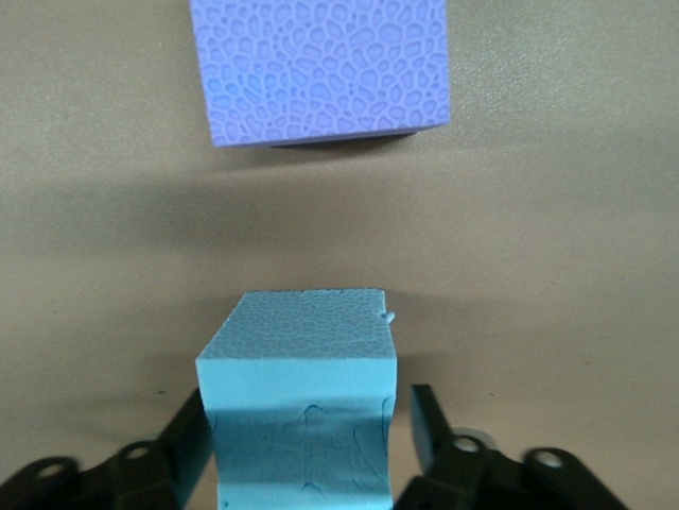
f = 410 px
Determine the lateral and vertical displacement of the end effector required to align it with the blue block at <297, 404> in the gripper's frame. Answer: 2 mm to the left, then 22 mm up.
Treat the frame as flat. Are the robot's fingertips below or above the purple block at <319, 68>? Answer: Below.
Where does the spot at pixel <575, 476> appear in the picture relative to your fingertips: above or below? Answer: Below.
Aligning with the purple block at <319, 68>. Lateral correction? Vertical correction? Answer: 5 mm to the right, then 110 mm up.
